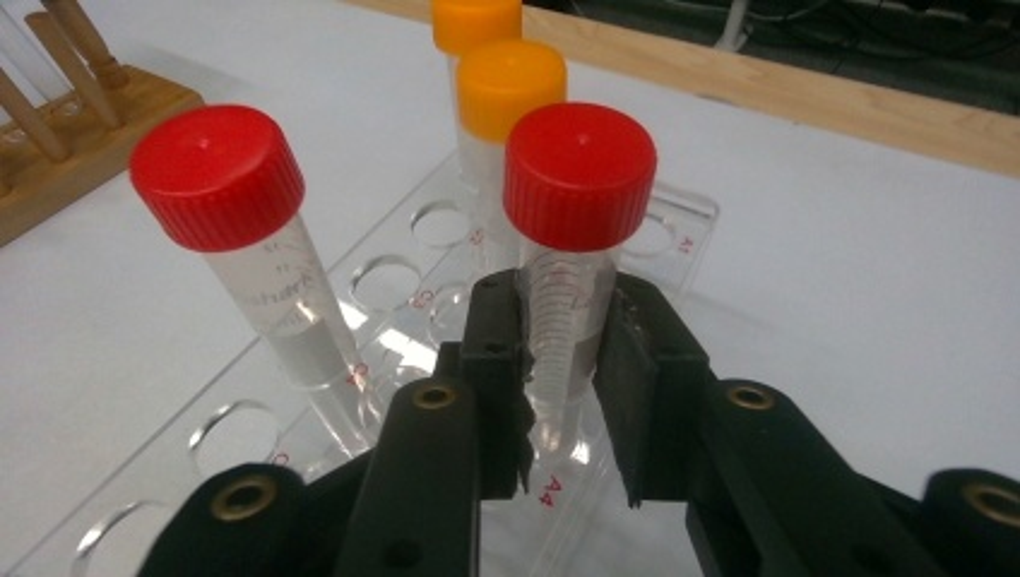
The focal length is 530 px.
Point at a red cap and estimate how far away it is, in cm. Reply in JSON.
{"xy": [217, 181], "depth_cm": 6.7}
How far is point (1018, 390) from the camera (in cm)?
18.1
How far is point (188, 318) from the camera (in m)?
0.212
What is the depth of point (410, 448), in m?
0.061
